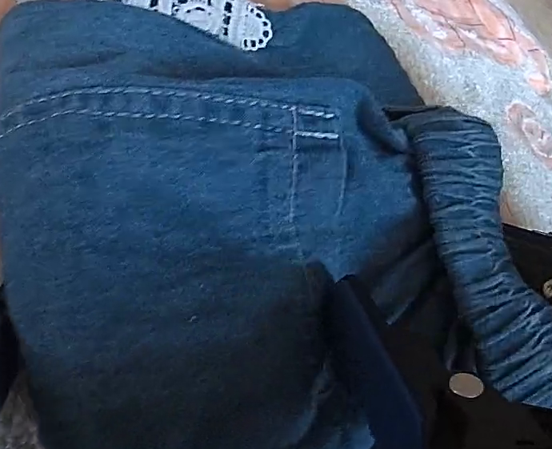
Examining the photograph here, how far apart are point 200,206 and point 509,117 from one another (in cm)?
31.0

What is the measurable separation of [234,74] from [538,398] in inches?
5.00

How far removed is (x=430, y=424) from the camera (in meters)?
0.07

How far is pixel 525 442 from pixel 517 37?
0.51 metres

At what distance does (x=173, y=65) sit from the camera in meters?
0.12

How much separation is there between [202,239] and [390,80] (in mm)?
142

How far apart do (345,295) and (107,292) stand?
0.05 meters

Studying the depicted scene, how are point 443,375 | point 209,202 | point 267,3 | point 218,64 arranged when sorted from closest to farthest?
point 443,375 < point 209,202 < point 218,64 < point 267,3

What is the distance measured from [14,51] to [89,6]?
0.080 feet

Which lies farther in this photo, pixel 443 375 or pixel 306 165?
pixel 306 165

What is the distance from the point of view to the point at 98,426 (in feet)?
0.28

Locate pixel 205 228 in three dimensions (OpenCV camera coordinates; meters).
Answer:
(-0.015, 0.001, 0.106)

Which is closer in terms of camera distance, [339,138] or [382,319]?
[382,319]

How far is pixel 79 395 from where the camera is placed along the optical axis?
0.09 metres

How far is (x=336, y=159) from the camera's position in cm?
12.5

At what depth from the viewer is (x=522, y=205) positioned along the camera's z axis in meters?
0.28

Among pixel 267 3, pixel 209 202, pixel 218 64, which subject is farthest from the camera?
pixel 267 3

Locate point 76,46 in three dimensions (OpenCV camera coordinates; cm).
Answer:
(-4.8, -4.3, 10.8)

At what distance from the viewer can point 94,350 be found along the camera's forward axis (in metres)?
0.09

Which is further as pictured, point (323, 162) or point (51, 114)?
point (323, 162)

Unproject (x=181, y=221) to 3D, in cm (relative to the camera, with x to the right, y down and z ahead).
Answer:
(-2.0, -0.1, 10.3)

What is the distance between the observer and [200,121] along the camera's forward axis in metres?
0.11

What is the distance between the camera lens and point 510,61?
1.329ft
